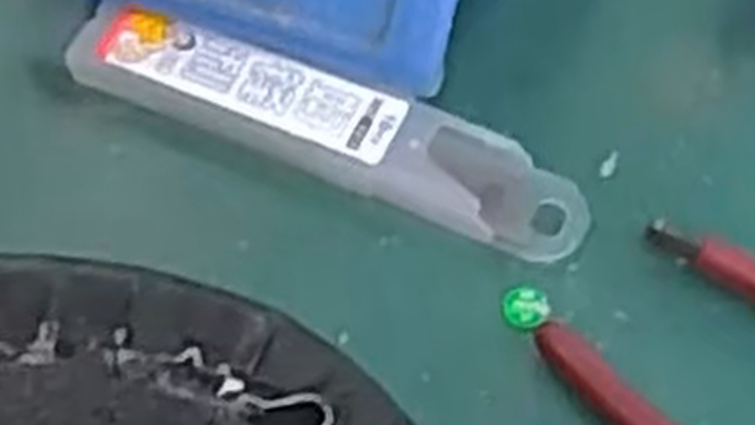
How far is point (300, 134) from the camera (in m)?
0.328
